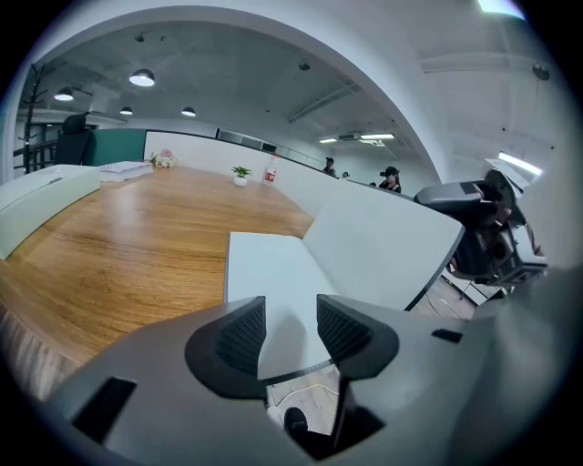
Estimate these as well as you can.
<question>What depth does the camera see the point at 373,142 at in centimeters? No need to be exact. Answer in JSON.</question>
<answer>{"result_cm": 339}</answer>
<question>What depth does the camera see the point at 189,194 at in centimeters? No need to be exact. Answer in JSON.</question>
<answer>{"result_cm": 32}</answer>
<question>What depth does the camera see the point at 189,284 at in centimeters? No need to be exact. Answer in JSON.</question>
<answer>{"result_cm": 11}</answer>
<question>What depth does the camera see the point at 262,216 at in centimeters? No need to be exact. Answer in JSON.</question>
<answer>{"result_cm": 35}</answer>
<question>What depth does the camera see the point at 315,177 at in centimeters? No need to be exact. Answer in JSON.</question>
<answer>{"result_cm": 105}</answer>
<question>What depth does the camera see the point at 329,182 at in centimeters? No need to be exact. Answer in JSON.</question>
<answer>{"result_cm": 111}</answer>
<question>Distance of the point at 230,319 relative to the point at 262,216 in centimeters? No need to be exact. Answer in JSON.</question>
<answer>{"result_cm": 30}</answer>
